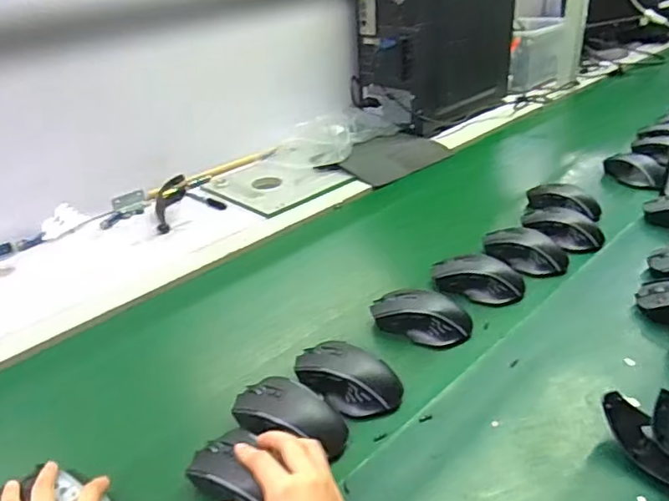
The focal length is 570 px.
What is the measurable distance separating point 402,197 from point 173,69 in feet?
1.55

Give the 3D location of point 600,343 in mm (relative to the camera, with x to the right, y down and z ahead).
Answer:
(293, 103, 628)

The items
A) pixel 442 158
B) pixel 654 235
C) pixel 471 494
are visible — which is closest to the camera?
pixel 471 494

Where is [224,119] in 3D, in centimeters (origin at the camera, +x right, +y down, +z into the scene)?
(-21.4, -25.5, 110.7)

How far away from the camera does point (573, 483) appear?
47.6cm

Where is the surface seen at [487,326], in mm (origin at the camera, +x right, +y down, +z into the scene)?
(181, 91, 673)

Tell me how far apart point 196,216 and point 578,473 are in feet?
2.26

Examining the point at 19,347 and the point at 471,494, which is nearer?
the point at 471,494

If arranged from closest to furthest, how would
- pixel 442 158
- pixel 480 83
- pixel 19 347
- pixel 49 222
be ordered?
1. pixel 19 347
2. pixel 49 222
3. pixel 442 158
4. pixel 480 83

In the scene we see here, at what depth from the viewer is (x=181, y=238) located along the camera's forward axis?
0.90 metres

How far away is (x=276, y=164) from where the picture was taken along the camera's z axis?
44.18 inches

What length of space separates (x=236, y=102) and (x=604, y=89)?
3.514ft

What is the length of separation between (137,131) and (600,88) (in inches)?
48.46

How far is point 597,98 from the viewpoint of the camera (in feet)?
5.11

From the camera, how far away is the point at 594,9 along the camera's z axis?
1.67 m

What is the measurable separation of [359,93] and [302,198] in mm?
386

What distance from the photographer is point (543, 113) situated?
1.37 meters

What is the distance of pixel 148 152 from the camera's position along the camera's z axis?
102.8cm

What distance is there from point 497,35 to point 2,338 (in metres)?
1.14

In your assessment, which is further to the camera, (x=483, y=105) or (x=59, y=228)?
(x=483, y=105)

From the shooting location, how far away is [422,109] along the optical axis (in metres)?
1.21

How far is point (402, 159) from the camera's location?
3.696ft

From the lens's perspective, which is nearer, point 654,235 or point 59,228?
point 654,235
